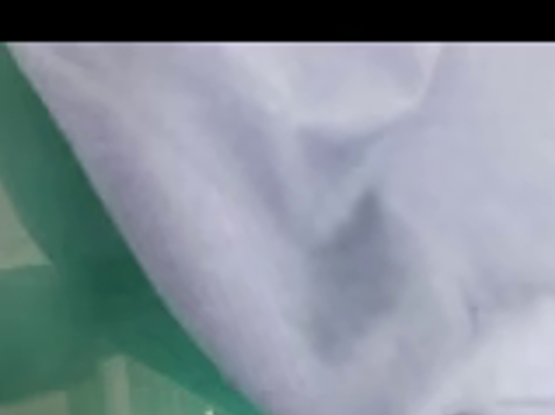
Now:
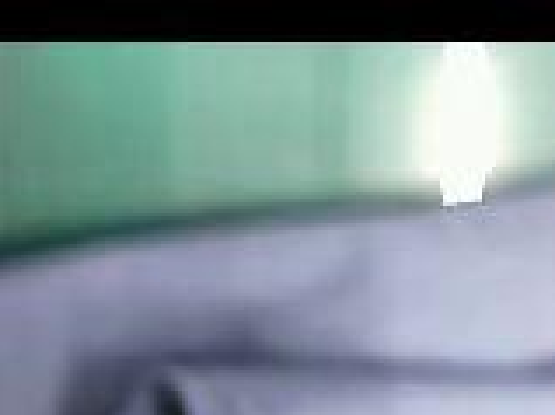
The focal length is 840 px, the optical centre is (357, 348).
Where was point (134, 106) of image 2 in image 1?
out of view
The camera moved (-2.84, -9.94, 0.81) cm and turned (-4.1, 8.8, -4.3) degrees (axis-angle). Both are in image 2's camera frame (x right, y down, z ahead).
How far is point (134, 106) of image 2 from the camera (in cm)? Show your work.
Same point in image 1: out of view, so can't triangulate
Estimated depth ~ 22.7 cm
